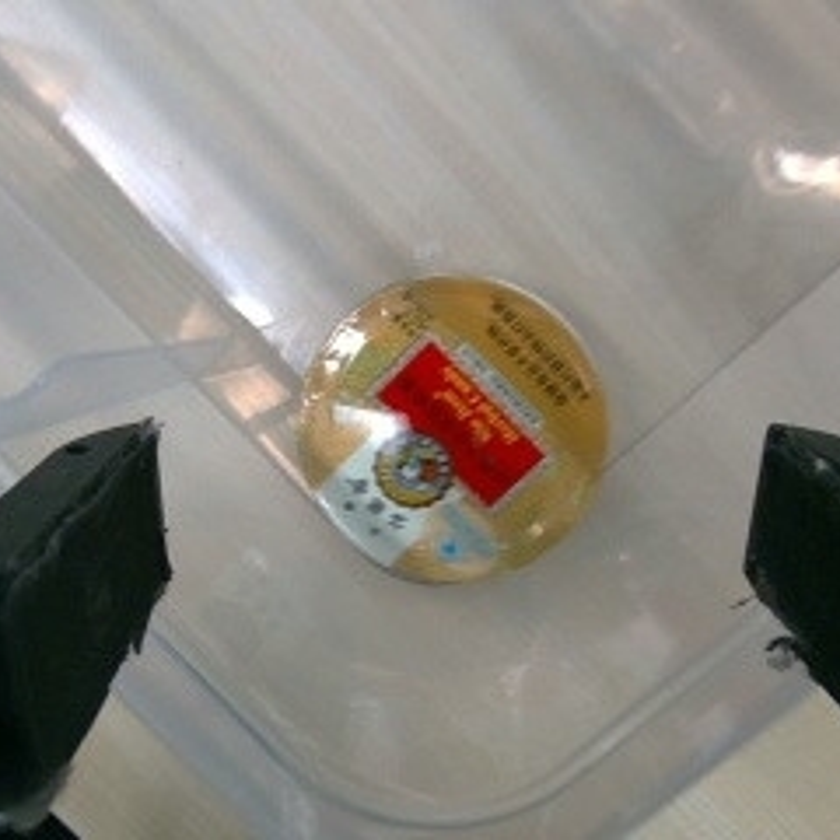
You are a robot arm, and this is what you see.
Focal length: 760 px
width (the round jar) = 6.7 cm
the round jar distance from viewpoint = 16.6 cm
